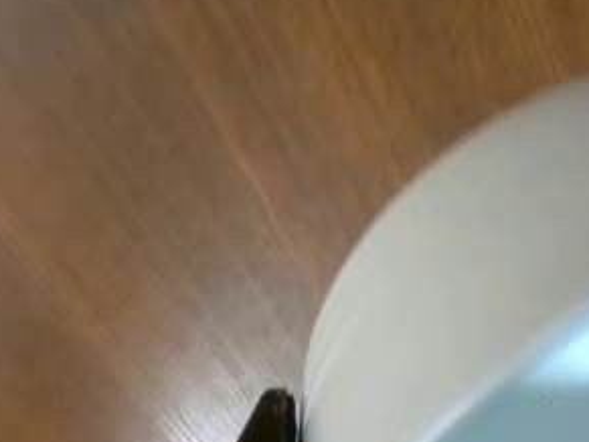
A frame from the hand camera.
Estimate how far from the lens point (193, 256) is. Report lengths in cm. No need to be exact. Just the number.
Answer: 21
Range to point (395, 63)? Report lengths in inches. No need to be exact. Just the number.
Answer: 7
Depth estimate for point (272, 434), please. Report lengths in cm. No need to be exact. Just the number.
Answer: 8
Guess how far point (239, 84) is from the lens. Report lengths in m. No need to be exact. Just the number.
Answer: 0.19
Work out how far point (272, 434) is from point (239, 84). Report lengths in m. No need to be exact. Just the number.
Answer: 0.13
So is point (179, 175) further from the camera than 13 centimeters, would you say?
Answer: Yes
